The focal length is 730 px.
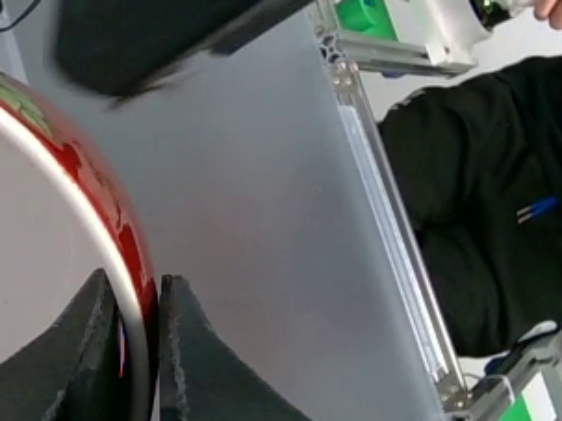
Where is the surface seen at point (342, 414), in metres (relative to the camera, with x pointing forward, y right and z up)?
(0.622, 0.050, -0.170)

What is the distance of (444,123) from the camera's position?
1.010 meters

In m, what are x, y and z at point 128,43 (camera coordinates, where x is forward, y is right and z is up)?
(0.103, -0.022, 0.024)

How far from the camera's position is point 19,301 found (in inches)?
6.74

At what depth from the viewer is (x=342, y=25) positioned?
0.866 metres

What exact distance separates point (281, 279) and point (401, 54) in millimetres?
469

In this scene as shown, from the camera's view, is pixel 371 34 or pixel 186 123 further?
pixel 371 34

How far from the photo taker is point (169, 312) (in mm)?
117

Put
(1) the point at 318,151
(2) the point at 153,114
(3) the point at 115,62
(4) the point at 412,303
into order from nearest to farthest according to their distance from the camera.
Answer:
(3) the point at 115,62 < (2) the point at 153,114 < (1) the point at 318,151 < (4) the point at 412,303

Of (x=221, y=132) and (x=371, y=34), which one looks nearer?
(x=221, y=132)

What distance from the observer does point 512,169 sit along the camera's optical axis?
3.363ft

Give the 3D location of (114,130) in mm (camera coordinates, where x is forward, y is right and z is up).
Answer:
(491, -115, 55)

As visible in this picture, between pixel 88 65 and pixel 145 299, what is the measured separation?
0.042 m

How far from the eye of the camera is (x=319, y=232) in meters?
0.679

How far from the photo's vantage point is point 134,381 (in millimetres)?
88

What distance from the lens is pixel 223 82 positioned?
0.623 m

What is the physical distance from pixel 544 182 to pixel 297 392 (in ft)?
1.960

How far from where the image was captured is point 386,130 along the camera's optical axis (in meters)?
1.000

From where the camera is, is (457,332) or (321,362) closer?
(321,362)

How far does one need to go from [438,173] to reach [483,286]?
154mm

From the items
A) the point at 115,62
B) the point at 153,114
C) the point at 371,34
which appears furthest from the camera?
the point at 371,34

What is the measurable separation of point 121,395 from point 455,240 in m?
0.927

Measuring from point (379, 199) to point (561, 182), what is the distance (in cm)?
36.4
